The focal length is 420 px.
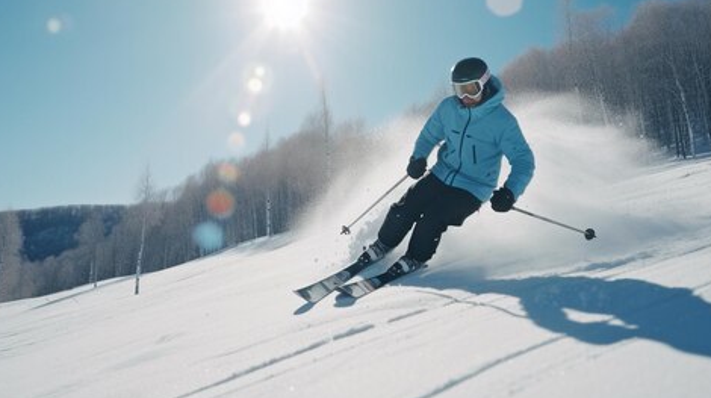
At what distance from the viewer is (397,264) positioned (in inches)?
162

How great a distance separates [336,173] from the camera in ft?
143

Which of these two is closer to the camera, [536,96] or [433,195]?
[433,195]

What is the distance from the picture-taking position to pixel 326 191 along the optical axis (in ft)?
114

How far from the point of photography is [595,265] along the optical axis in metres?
3.45

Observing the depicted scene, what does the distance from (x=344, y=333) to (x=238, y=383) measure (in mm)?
692

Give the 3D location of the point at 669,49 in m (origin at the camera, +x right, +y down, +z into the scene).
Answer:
(24.21, -11.76, 35.03)

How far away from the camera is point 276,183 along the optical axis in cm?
5269

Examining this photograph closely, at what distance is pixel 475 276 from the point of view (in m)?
3.82

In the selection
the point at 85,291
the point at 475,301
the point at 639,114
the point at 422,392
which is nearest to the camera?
the point at 422,392

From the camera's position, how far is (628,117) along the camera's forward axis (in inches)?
1420

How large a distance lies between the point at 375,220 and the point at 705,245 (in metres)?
3.31

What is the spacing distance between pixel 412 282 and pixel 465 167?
4.36ft

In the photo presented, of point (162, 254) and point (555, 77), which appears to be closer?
point (555, 77)

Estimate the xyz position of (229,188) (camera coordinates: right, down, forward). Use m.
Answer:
(-18.47, -1.57, 59.76)

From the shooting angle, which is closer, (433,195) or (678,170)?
(433,195)

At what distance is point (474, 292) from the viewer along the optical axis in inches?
123

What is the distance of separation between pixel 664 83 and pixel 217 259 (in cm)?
3724

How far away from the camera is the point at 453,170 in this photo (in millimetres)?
4392

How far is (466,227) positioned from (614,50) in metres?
39.4

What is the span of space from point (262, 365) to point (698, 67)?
42.6m

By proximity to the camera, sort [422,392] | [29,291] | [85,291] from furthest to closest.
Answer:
[29,291] > [85,291] > [422,392]

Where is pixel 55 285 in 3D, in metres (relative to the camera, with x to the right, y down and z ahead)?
(-48.31, 13.89, 64.07)
